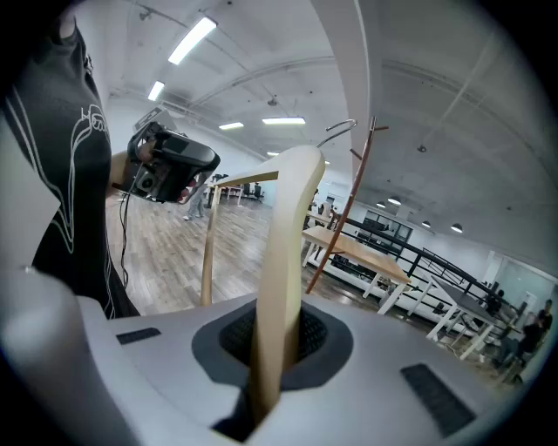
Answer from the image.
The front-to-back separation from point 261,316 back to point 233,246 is 6.7ft.
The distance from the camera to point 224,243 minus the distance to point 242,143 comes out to -9.9ft.
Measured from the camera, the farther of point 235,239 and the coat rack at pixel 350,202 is point 235,239.
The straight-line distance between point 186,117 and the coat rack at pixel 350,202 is 18.6ft.
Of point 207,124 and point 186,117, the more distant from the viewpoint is point 207,124.
